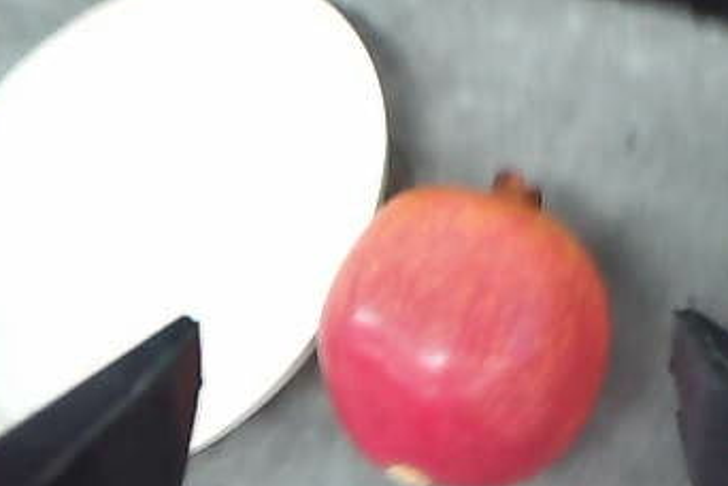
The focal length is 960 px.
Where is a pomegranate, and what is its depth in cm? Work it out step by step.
Position in the image: (465, 325)
Edges: (320, 361), (607, 312)
Apparent size = √((607 − 320)² + (361 − 312)²) = 291 px
Real size ≈ 7.5 cm
Distance from the camera = focal length × real size / apparent size = 960 × 7.5 / 291 = 24.7 cm
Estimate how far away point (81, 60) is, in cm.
41.0
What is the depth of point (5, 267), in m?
0.387
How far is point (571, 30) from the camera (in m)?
0.347
